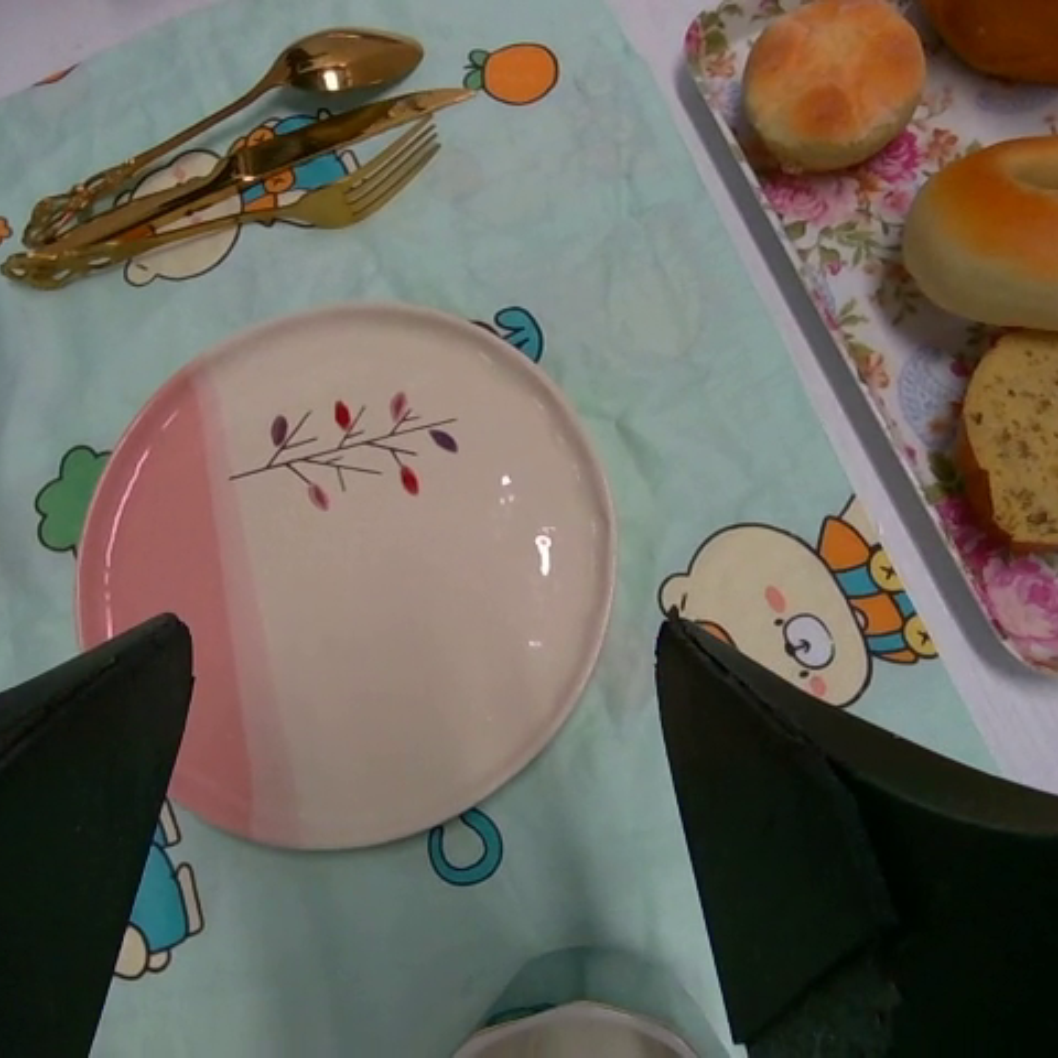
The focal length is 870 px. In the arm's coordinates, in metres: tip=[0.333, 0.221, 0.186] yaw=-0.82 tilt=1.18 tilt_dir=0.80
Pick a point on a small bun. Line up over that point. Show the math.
Small bun: at (834, 78)
Spot straight below the gripper: (501, 722)
Gap right in the picture ≈ 0.129 m
Gap up in the picture ≈ 0.229 m
Picture right, in the arm's axes = (cos(yaw), sin(yaw)) = (cos(-0.82), sin(-0.82)) = (0.682, -0.731)
Picture up, in the arm's axes = (-sin(yaw), cos(yaw)) = (0.731, 0.682)
Move = gap right × picture right + gap up × picture up = 0.129 × (0.682, -0.731) + 0.229 × (0.731, 0.682) = (0.255, 0.062) m
Goal = tip + move = (0.333, 0.221) + (0.255, 0.062) = (0.588, 0.283) m
Length of the move = √(0.255² + 0.062²) = 0.262 m
Already lined up (within 0.02 m)? 0.262 ≥ 0.02, so no
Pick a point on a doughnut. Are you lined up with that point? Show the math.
Doughnut: at (1034, 232)
Spot straight below the gripper: (501, 722)
Gap right in the picture ≈ 0.175 m
Gap up in the picture ≈ 0.145 m
Picture right, in the arm's axes = (cos(yaw), sin(yaw)) = (cos(-0.82), sin(-0.82)) = (0.682, -0.731)
Picture up, in the arm's axes = (-sin(yaw), cos(yaw)) = (0.731, 0.682)
Move = gap right × picture right + gap up × picture up = 0.175 × (0.682, -0.731) + 0.145 × (0.731, 0.682) = (0.225, -0.029) m
Goal = tip + move = (0.333, 0.221) + (0.225, -0.029) = (0.558, 0.192) m
Length of the move = √(0.225² + (-0.029)²) = 0.227 m
Lined up (within 0.02 m)? 0.227 ≥ 0.02, so no
